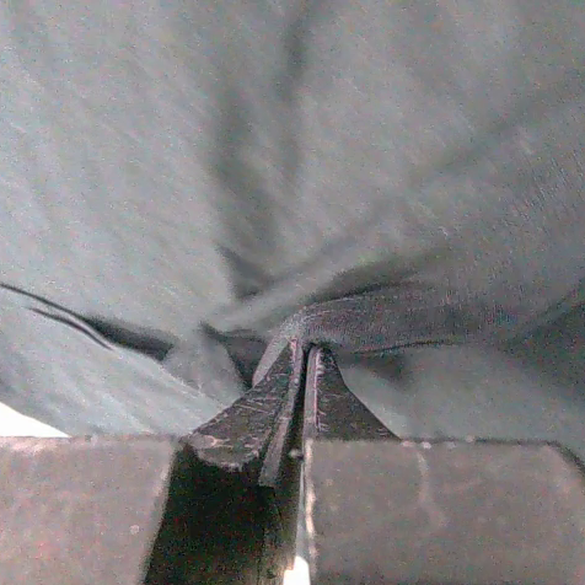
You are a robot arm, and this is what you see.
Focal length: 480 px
the black cloth seen at (390, 314) lateral side: Right
the black cloth seen at (390, 314) observed depth: 161 mm
